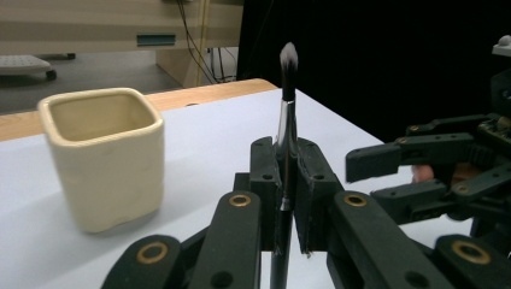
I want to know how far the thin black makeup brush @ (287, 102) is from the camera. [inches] 3.6 inches
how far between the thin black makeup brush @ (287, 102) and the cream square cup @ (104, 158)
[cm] 16.1 centimeters
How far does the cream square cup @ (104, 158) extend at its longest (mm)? 124 millimeters
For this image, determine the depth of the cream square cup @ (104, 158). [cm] 19.2 centimeters
